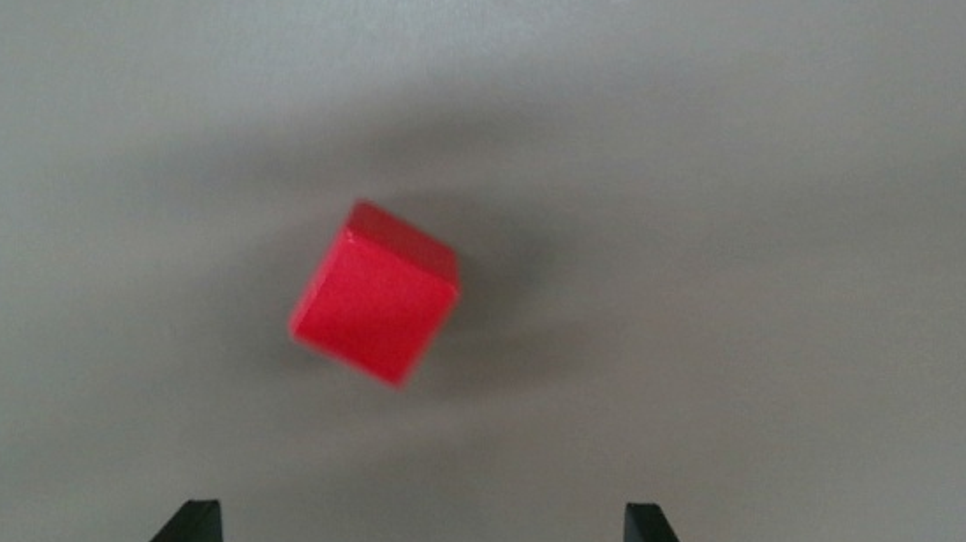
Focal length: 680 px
With the gripper as reference, the red cube @ 375,305 sits to the left.
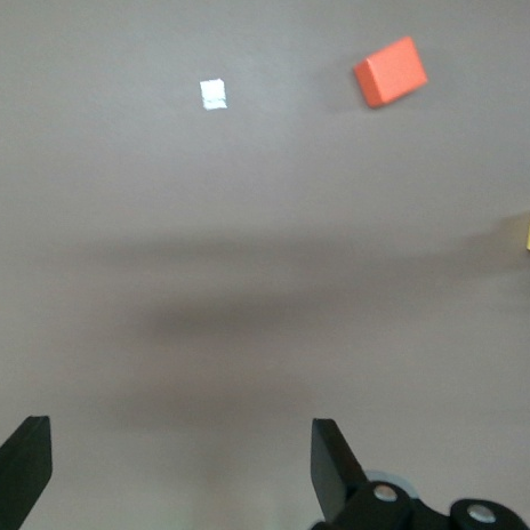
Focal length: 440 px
With the gripper as reference, the orange cube @ 393,72 sits to the right.
